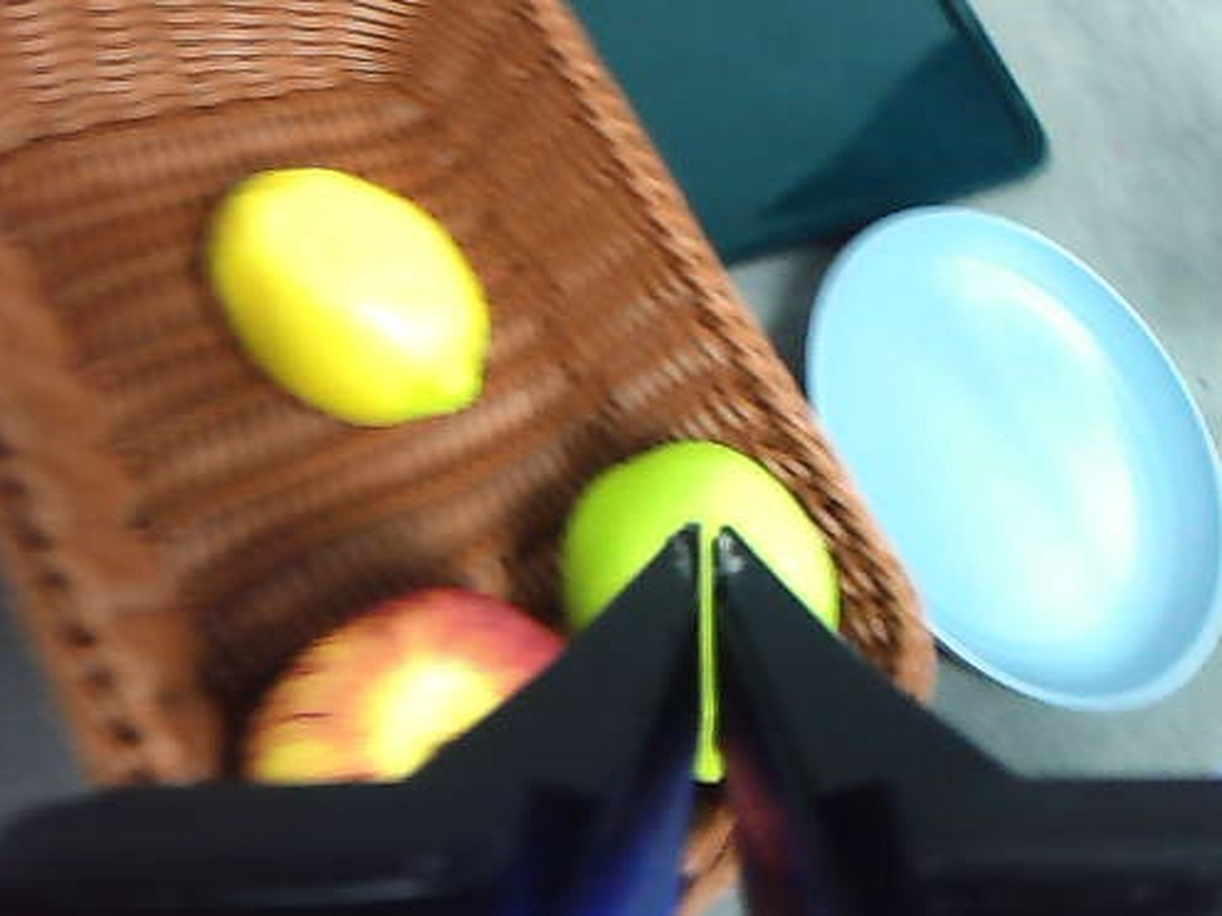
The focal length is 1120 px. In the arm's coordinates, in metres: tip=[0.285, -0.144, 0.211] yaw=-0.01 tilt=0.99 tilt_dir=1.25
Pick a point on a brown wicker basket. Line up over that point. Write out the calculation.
Brown wicker basket: at (48, 67)
Where the gripper would land: (377, 824)
Gap right in the image ≈ -0.123 m
Gap up in the image ≈ 0.178 m
Image right, in the arm's axes = (cos(yaw), sin(yaw)) = (cos(-0.01), sin(-0.01)) = (1.000, -0.010)
Image up, in the arm's axes = (-sin(yaw), cos(yaw)) = (0.010, 1.000)
Move = gap right × image right + gap up × image up = -0.123 × (1.000, -0.010) + 0.178 × (0.010, 1.000) = (-0.121, 0.179) m
New position = tip + move = (0.285, -0.144) + (-0.121, 0.179) = (0.164, 0.035) m
Length of the move = √((-0.121)² + 0.179²) = 0.216 m
Lined up already (within 0.02 m)? 0.216 ≥ 0.02, so no
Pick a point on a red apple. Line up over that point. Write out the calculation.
Red apple: at (381, 692)
Where the gripper would land: (377, 824)
Gap right in the image ≈ -0.015 m
Gap up in the image ≈ 0.014 m
Image right, in the arm's axes = (cos(yaw), sin(yaw)) = (cos(-0.01), sin(-0.01)) = (1.000, -0.010)
Image up, in the arm's axes = (-sin(yaw), cos(yaw)) = (0.010, 1.000)
Move = gap right × image right + gap up × image up = -0.015 × (1.000, -0.010) + 0.014 × (0.010, 1.000) = (-0.015, 0.014) m
New position = tip + move = (0.285, -0.144) + (-0.015, 0.014) = (0.270, -0.130) m
Length of the move = √((-0.015)² + 0.014²) = 0.021 m
Lined up already (within 0.02 m)? 0.021 ≥ 0.02, so no
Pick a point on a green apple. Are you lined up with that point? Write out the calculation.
Green apple: at (751, 497)
Where the gripper would land: (377, 824)
Gap right in the image ≈ 0.069 m
Gap up in the image ≈ 0.072 m
Image right, in the arm's axes = (cos(yaw), sin(yaw)) = (cos(-0.01), sin(-0.01)) = (1.000, -0.010)
Image up, in the arm's axes = (-sin(yaw), cos(yaw)) = (0.010, 1.000)
Move = gap right × image right + gap up × image up = 0.069 × (1.000, -0.010) + 0.072 × (0.010, 1.000) = (0.070, 0.071) m
New position = tip + move = (0.285, -0.144) + (0.070, 0.071) = (0.355, -0.073) m
Length of the move = √(0.070² + 0.071²) = 0.100 m
Lined up (within 0.02 m)? 0.100 ≥ 0.02, so no
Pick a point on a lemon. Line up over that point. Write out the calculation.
Lemon: at (349, 295)
Where the gripper would land: (377, 824)
Gap right in the image ≈ -0.037 m
Gap up in the image ≈ 0.112 m
Image right, in the arm's axes = (cos(yaw), sin(yaw)) = (cos(-0.01), sin(-0.01)) = (1.000, -0.010)
Image up, in the arm's axes = (-sin(yaw), cos(yaw)) = (0.010, 1.000)
Move = gap right × image right + gap up × image up = -0.037 × (1.000, -0.010) + 0.112 × (0.010, 1.000) = (-0.036, 0.112) m
New position = tip + move = (0.285, -0.144) + (-0.036, 0.112) = (0.249, -0.032) m
Length of the move = √((-0.036)² + 0.112²) = 0.118 m
Lined up already (within 0.02 m)? 0.118 ≥ 0.02, so no
